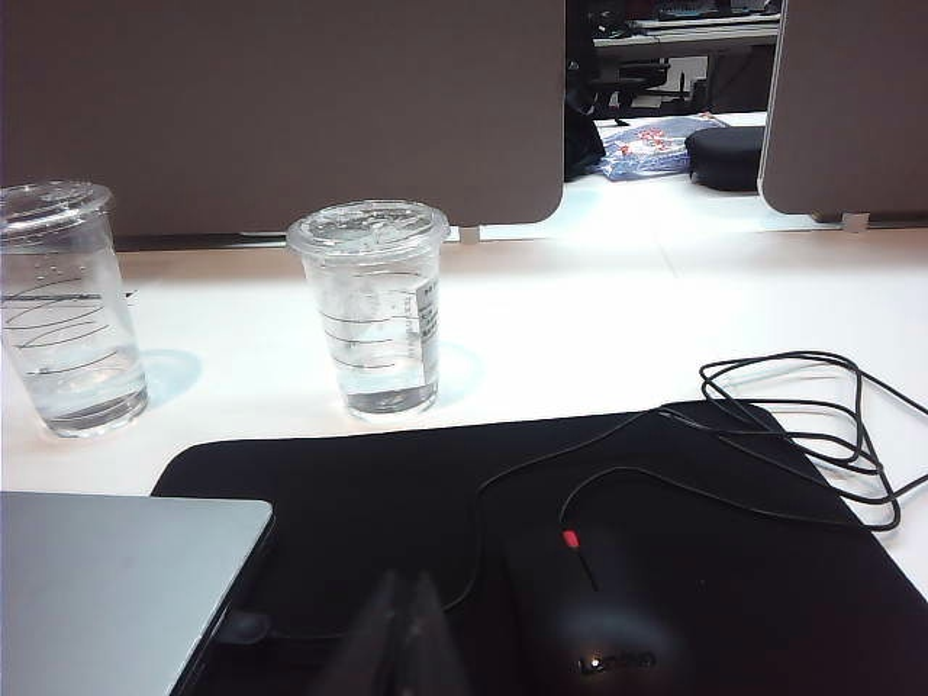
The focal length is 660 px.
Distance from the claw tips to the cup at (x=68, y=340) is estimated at 15 in.
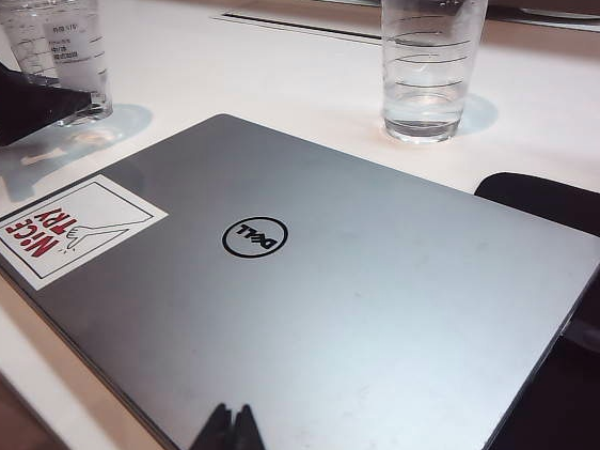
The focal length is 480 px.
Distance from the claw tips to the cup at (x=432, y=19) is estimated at 13 in.
